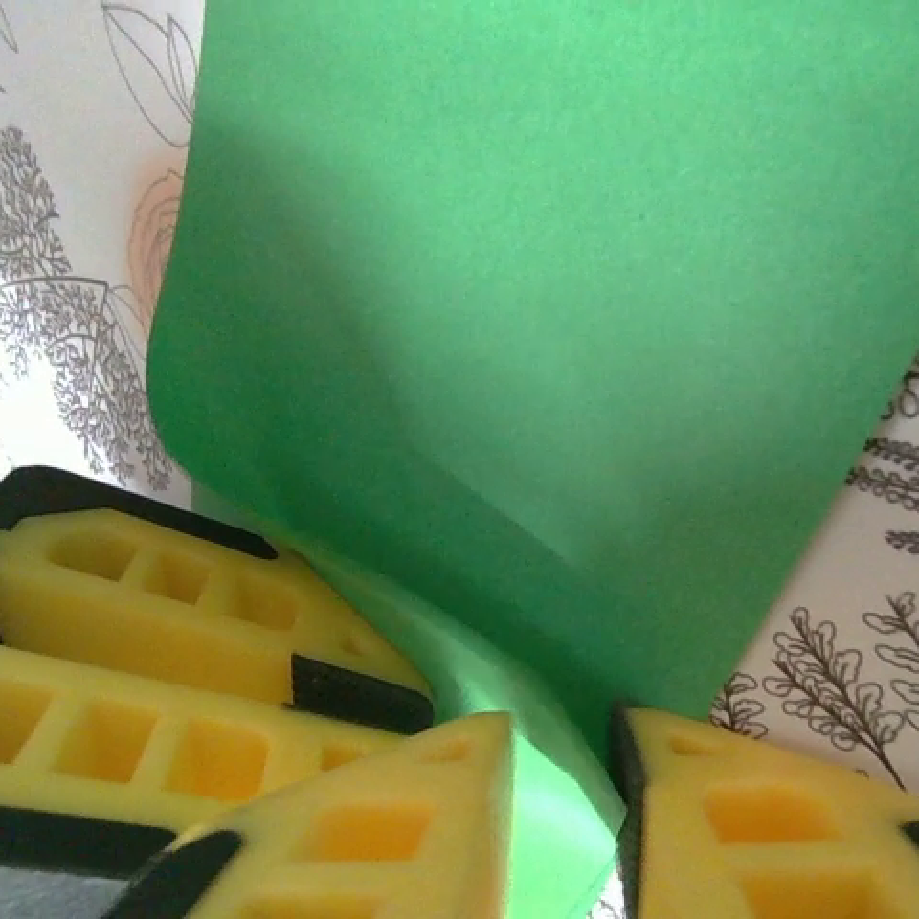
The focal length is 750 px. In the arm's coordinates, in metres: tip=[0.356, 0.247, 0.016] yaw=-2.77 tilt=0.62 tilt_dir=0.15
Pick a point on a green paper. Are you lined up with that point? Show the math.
Green paper: pixel (552, 295)
Going straight down, the gripper lands at: (570, 743)
Error right in the image: about -0.004 m
Error up in the image: about 0.054 m
Image right, in the arm's axes = (cos(yaw), sin(yaw)) = (cos(-2.77), sin(-2.77)) = (-0.932, -0.363)
Image up, in the arm's axes = (-sin(yaw), cos(yaw)) = (0.363, -0.932)
Move = error right * image right + error up * image up = -0.004 * (-0.932, -0.363) + 0.054 * (0.363, -0.932) = (0.023, -0.049) m
Goal = tip + move = (0.356, 0.247) + (0.023, -0.049) = (0.379, 0.198) m
Length of the move = sqrt(0.023^2 + (-0.049)^2) = 0.054 m
Lined up (within 0.02 m)? 0.054 >= 0.02, so no
